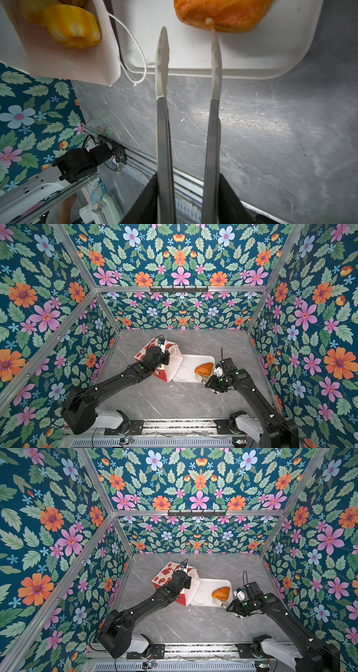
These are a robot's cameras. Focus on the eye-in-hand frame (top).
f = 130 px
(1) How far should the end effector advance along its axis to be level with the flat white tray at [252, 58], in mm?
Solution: 97
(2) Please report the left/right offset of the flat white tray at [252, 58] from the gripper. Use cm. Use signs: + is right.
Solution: +7.9
